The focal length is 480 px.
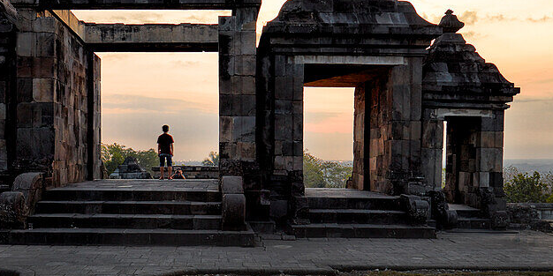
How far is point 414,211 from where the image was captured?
432 inches

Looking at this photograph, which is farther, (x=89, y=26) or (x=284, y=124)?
(x=89, y=26)

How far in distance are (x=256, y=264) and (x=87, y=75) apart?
9.01 meters

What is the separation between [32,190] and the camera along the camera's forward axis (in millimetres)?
9585

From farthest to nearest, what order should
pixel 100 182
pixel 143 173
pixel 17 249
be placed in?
pixel 143 173, pixel 100 182, pixel 17 249

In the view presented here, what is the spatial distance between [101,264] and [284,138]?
5286 millimetres

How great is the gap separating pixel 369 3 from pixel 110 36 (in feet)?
24.3

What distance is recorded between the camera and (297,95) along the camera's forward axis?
11436mm

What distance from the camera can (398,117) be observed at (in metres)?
12.0

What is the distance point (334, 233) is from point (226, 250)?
2787 millimetres

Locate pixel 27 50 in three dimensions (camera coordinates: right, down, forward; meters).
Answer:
(-5.64, -1.97, 10.31)

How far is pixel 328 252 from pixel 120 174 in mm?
15630

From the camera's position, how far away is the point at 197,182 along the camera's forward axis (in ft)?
42.8

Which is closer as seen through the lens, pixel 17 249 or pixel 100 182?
pixel 17 249

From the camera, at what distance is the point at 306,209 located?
35.6 ft

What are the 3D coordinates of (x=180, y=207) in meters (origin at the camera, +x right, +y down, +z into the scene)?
(-2.02, 1.45, 10.13)

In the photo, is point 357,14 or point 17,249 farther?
point 357,14

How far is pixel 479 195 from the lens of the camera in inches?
545

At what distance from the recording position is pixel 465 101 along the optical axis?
44.2 feet

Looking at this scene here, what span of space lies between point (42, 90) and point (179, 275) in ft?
19.7

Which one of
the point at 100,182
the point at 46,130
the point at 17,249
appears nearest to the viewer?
the point at 17,249

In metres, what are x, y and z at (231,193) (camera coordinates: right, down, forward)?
(-0.93, 1.11, 9.79)

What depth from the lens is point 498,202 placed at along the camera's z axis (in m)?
13.6
